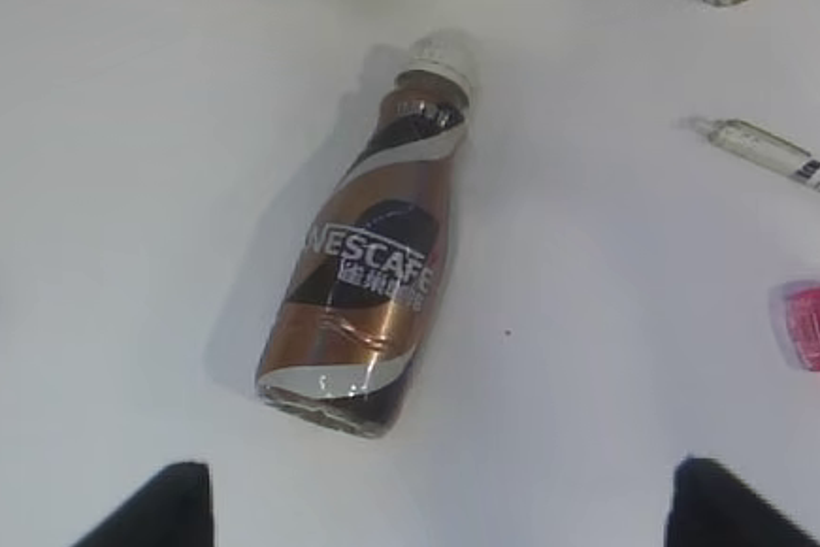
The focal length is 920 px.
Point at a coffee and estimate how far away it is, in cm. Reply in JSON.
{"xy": [370, 278], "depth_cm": 34.7}
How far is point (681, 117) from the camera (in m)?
0.441
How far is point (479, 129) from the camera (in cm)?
42.7
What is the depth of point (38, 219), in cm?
39.2
